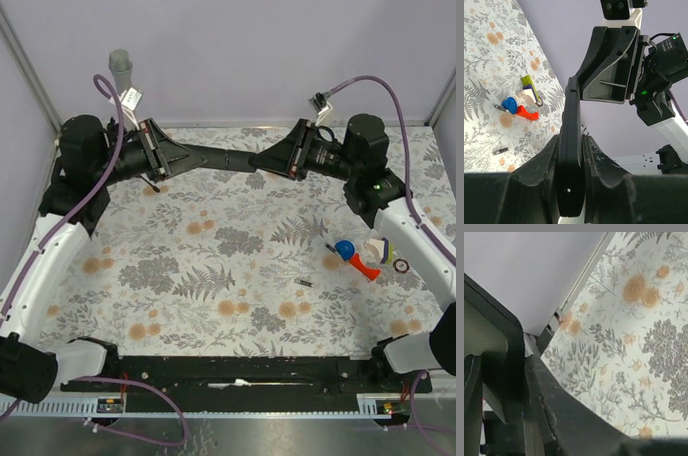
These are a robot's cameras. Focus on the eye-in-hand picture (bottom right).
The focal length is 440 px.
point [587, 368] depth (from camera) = 28 in
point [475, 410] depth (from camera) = 4 in
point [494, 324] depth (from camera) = 6 in
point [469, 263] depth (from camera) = 31 in
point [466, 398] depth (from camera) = 4 in
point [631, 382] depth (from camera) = 24 in
